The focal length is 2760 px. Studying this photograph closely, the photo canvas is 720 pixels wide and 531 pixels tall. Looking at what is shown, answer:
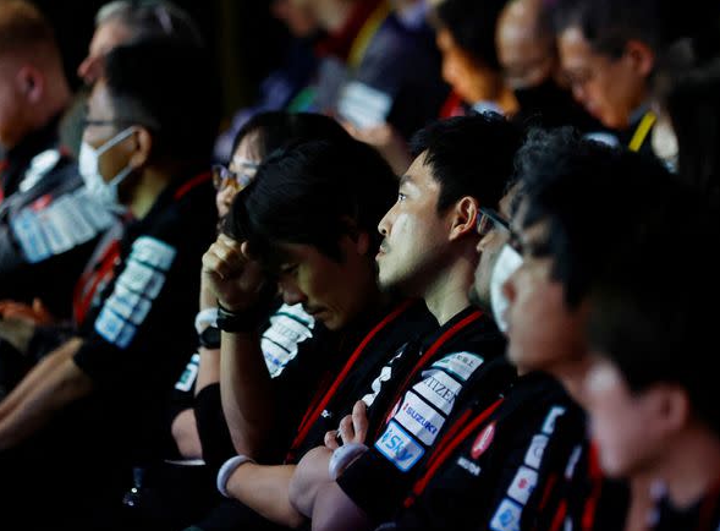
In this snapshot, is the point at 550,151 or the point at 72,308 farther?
the point at 72,308

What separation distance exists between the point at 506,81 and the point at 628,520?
19.5 feet

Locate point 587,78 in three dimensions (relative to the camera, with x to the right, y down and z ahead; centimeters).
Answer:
(70, -57, 850)

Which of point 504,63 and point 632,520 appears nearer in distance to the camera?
point 632,520

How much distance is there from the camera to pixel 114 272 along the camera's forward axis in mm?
6909

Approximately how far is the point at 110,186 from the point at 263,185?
1.98 metres

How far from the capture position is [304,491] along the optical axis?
4.77 metres

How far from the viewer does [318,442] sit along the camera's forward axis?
5.14 metres

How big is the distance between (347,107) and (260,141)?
14.5ft

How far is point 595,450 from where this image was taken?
11.9 feet

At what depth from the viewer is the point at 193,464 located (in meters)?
5.93

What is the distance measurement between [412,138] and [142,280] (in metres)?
1.58

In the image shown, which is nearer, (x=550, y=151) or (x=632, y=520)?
(x=632, y=520)

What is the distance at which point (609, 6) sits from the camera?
845 centimetres

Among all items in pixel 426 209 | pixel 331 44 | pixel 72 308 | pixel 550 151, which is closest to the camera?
pixel 550 151

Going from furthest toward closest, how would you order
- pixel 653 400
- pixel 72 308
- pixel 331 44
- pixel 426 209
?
pixel 331 44
pixel 72 308
pixel 426 209
pixel 653 400

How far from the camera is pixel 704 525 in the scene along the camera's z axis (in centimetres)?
300

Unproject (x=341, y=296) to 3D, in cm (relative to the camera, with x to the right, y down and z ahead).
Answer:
(-3, 6, 525)

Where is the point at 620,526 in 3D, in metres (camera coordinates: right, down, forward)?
(0.33, 0.33, 3.48)

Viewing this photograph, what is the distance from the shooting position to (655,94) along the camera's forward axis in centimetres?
763

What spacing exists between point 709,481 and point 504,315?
84cm

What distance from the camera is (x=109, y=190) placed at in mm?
7137

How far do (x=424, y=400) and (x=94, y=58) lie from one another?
158 inches
